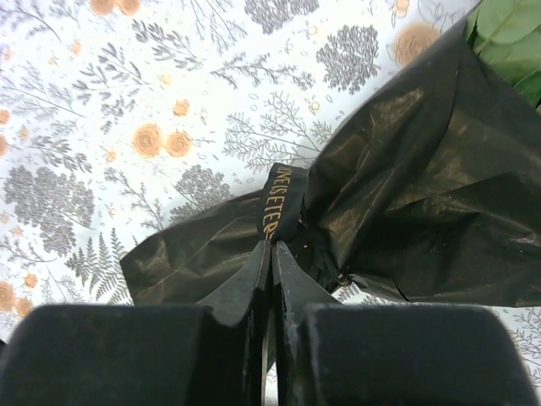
Operator: Estimate how far from the lens the spot at pixel 352,161 is. Use millimeters.
Robot: Close to 222 mm.
Operator: Estimate how far from the lens the spot at pixel 416,244 is. Use millimeters.
Robot: Close to 230 mm.
Operator: Estimate how far from the lens the spot at pixel 128,96 is. Use millimeters.
Robot: Close to 376 mm.
Operator: Estimate how far from the lens the spot at pixel 382,194 is. Use millimeters.
Robot: Close to 214 mm.
Operator: Estimate how far from the lens the spot at pixel 179,273 is. Use millimeters.
Robot: Close to 300 mm.
Operator: Estimate how far from the lens the spot at pixel 395,152 is. Use millimeters.
Robot: Close to 209 mm.
